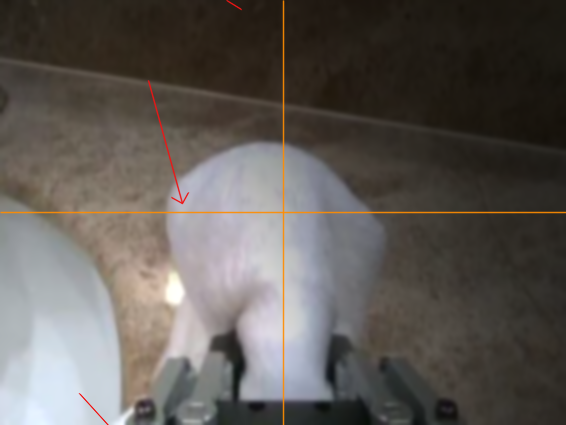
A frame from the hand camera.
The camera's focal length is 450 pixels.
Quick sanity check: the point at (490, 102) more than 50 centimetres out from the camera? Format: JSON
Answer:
{"value": false}
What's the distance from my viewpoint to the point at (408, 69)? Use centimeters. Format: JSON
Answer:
{"value_cm": 40.2}
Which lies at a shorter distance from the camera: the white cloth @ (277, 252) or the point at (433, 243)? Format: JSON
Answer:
{"value": "white cloth @ (277, 252)"}
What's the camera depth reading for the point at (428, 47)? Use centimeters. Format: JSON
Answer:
{"value_cm": 39.3}
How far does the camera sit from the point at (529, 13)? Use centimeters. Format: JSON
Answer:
{"value_cm": 38.2}
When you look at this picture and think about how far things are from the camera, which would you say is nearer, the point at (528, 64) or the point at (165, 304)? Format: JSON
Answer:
{"value": "point at (165, 304)"}
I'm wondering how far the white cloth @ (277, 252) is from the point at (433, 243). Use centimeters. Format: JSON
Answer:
{"value_cm": 18.7}
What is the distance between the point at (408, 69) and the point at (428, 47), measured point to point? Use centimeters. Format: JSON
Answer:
{"value_cm": 2.1}
